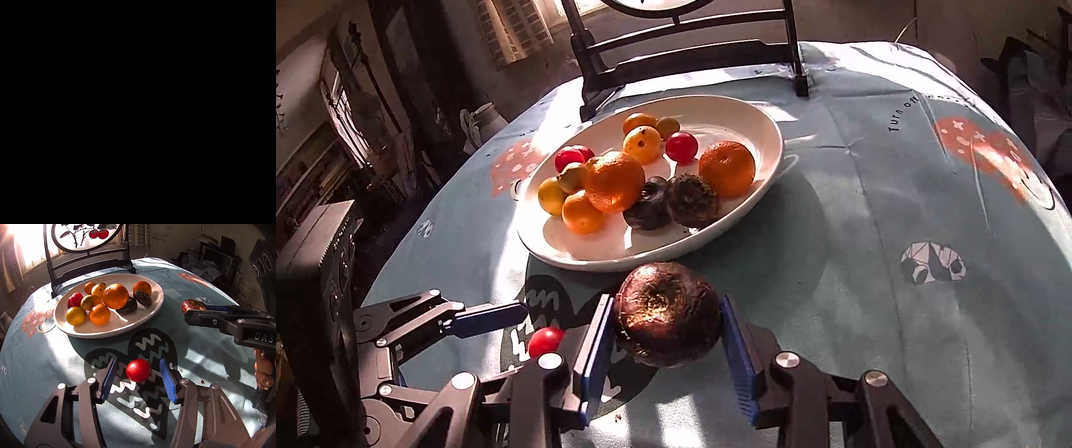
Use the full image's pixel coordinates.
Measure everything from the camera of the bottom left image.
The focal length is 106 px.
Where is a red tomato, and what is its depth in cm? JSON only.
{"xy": [139, 370], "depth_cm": 10.9}
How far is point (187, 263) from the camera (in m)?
0.868
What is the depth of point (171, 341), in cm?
17.1
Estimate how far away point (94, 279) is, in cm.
28.3
